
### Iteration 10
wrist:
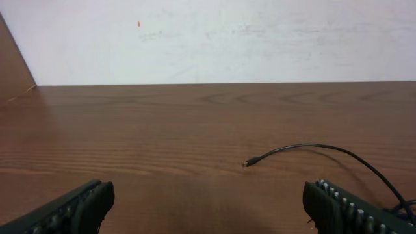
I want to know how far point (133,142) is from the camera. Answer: 39.8 cm
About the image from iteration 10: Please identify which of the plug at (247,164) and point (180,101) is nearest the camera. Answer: the plug at (247,164)
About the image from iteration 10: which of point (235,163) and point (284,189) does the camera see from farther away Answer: point (235,163)

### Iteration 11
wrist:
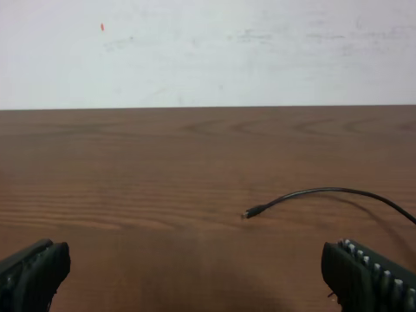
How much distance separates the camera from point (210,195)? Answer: 37.3 cm
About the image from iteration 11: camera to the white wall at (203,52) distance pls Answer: 56.1 cm
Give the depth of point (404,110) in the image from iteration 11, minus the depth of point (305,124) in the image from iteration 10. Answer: 16.5 cm
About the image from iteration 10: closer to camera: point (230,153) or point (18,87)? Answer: point (230,153)
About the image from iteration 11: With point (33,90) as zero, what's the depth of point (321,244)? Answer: -29.8 cm
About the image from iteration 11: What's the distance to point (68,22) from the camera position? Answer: 53.0 cm
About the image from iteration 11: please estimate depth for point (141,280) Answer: 26.8 cm
